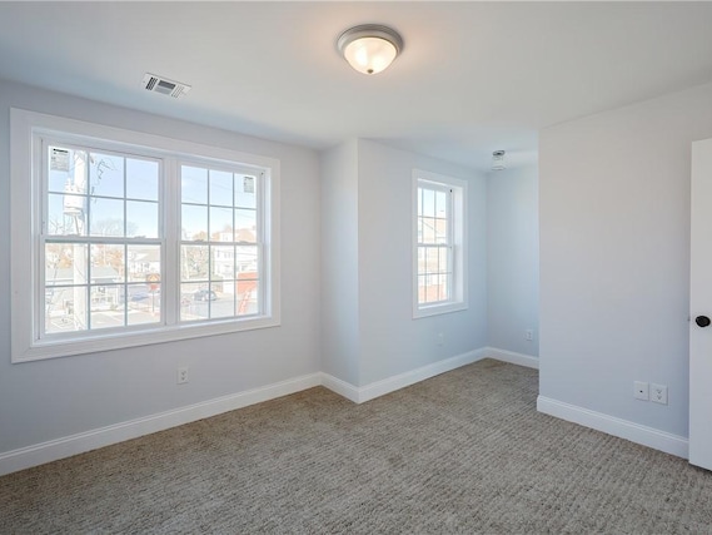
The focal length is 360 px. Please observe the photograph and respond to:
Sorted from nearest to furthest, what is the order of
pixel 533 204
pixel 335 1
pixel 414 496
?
pixel 335 1
pixel 414 496
pixel 533 204

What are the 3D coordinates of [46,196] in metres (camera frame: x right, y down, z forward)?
(-2.14, -0.49, 2.48)

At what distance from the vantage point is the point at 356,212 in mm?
3381

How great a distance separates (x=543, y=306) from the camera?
3145 mm

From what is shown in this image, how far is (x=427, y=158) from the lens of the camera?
4.05 meters

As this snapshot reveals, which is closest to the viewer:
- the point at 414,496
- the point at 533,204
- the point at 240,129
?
the point at 414,496

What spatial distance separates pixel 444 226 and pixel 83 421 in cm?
392

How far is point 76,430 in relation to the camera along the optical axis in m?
2.50

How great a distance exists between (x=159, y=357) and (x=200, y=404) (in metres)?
0.54

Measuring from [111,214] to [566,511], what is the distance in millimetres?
3506

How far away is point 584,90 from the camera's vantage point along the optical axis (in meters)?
2.43

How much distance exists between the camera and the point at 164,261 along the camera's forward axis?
294 cm

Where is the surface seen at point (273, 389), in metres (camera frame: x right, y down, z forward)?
(-0.79, 1.16, 3.46)

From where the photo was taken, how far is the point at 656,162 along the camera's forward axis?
254cm

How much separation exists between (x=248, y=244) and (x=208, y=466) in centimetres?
186

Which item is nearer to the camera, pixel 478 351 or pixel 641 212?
pixel 641 212

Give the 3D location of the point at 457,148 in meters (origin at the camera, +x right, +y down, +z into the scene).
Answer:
(1.04, -1.22, 3.74)

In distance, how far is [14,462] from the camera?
7.47 feet

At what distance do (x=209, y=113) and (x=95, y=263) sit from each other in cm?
141

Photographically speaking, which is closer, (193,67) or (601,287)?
(193,67)

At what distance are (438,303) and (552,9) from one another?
122 inches

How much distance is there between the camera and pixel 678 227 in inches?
96.6

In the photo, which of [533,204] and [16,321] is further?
[533,204]
